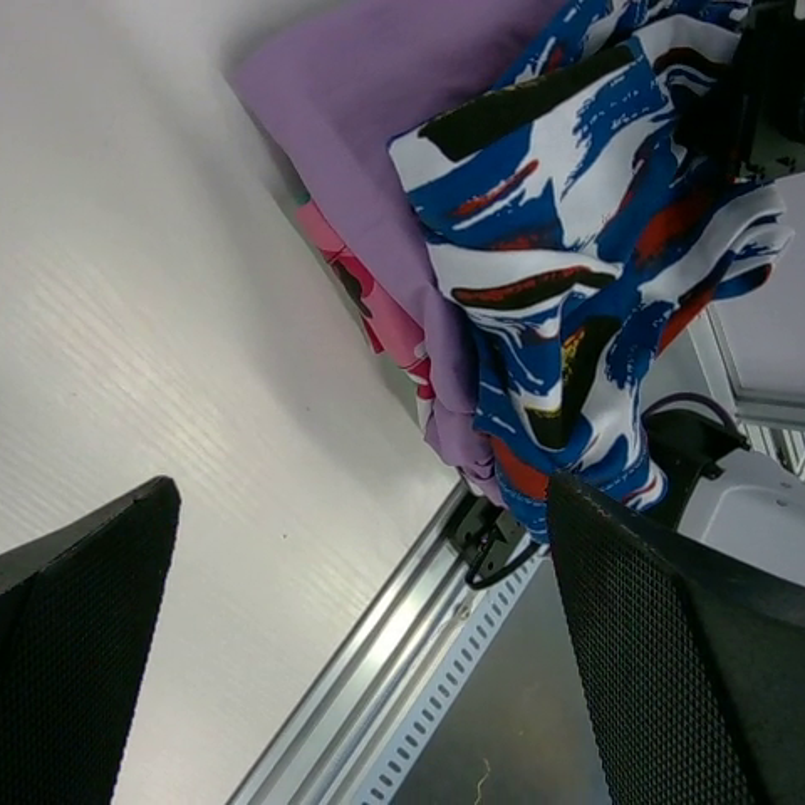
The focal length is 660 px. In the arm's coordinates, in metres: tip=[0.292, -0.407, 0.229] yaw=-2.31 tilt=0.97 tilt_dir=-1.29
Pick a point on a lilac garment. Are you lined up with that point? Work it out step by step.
Lilac garment: at (347, 79)
Spot straight below the gripper: (90, 407)
Error right in the image ≈ 0.108 m
Error up in the image ≈ 0.159 m
Image right, in the arm's axes = (cos(yaw), sin(yaw)) = (cos(-2.31), sin(-2.31)) = (-0.674, -0.739)
Image up, in the arm's axes = (-sin(yaw), cos(yaw)) = (0.739, -0.674)
Move = error right * image right + error up * image up = 0.108 * (-0.674, -0.739) + 0.159 * (0.739, -0.674) = (0.045, -0.187) m
Goal = tip + move = (0.292, -0.407) + (0.045, -0.187) = (0.337, -0.594) m
Distance to move = sqrt(0.045^2 + (-0.187)^2) = 0.192 m
Lined up (within 0.02 m)? 0.192 >= 0.02, so no
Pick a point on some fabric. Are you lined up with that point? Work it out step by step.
Fabric: at (582, 235)
Spot straight below the gripper: (90, 407)
Error right in the image ≈ 0.170 m
Error up in the image ≈ 0.079 m
Image right, in the arm's axes = (cos(yaw), sin(yaw)) = (cos(-2.31), sin(-2.31)) = (-0.674, -0.739)
Image up, in the arm's axes = (-sin(yaw), cos(yaw)) = (0.739, -0.674)
Move = error right * image right + error up * image up = 0.170 * (-0.674, -0.739) + 0.079 * (0.739, -0.674) = (-0.056, -0.179) m
Goal = tip + move = (0.292, -0.407) + (-0.056, -0.179) = (0.236, -0.586) m
Distance to move = sqrt((-0.056)^2 + (-0.179)^2) = 0.188 m
Lined up (within 0.02 m)? 0.188 >= 0.02, so no
